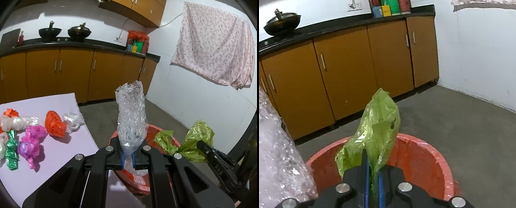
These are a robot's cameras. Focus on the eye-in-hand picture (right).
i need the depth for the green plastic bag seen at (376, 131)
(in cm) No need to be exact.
11 cm
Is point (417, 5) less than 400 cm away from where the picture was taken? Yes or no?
yes
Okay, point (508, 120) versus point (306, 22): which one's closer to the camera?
point (508, 120)
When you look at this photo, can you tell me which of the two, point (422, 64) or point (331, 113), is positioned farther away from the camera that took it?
point (422, 64)
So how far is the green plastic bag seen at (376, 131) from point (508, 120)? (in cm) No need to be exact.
134 cm
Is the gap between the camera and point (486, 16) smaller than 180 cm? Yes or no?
yes
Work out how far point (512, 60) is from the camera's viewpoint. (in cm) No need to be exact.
101 cm
